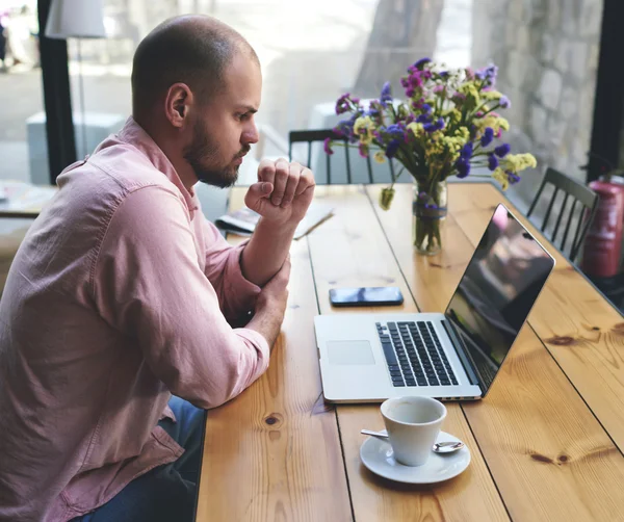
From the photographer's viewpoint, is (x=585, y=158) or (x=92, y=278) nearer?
(x=92, y=278)

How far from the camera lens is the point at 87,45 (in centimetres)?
415

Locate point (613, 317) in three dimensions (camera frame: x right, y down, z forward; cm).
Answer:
(60, 11, 164)

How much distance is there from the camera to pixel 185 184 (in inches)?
59.3

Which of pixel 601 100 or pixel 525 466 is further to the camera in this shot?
pixel 601 100

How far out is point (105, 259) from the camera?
119cm

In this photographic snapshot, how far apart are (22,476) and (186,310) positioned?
15.5 inches

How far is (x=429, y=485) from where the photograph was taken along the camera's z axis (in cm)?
108

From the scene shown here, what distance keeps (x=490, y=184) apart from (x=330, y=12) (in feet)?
6.16

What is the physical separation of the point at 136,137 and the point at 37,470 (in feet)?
1.85

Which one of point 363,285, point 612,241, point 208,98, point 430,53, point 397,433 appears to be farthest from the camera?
point 430,53

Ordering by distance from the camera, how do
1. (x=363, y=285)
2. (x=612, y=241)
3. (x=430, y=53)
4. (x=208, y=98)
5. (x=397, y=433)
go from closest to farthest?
(x=397, y=433), (x=208, y=98), (x=363, y=285), (x=612, y=241), (x=430, y=53)

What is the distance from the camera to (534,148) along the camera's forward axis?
4055mm

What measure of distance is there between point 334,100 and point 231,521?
3.51m

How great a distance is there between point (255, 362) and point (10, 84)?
3348 mm

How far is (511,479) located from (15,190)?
9.45ft

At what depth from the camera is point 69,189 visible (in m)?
1.26

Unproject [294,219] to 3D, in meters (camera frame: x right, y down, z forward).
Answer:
(-0.04, -0.09, 1.71)

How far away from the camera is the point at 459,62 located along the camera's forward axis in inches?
169

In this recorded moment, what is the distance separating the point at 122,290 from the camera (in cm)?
119

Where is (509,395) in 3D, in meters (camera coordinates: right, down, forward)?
(0.32, 0.22, 1.32)

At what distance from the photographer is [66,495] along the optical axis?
1.30 meters

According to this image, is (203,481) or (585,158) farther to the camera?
(585,158)
